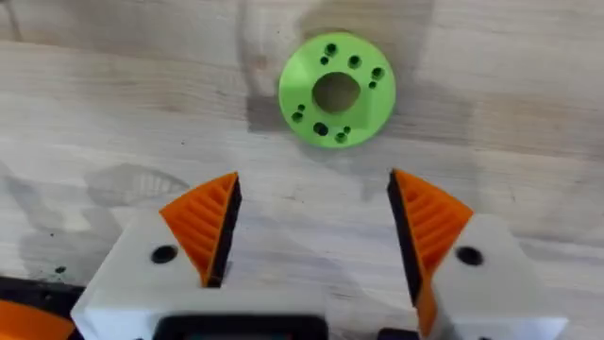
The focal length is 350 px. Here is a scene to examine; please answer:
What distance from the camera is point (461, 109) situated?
28.1 centimetres

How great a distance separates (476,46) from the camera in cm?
25.8

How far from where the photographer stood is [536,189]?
0.31 m

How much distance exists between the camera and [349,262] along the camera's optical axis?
36.9 centimetres

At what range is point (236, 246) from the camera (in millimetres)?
372

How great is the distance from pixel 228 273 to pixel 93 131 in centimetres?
20.2

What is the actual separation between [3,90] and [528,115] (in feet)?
1.48

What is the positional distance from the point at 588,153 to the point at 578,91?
0.192 feet

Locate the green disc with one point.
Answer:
[337,90]

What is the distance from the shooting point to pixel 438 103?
0.920 ft

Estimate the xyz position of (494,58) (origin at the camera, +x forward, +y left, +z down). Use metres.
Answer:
(0.261, -0.143, -0.081)

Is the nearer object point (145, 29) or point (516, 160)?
point (145, 29)

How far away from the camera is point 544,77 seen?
0.27 m

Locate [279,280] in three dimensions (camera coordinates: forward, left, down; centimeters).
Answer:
(39.0, 3.0, 13.0)

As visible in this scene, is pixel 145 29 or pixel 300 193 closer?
pixel 145 29

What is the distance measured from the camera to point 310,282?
0.39 m

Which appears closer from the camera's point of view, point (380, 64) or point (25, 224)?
point (380, 64)

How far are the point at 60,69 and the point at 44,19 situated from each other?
4.0 cm
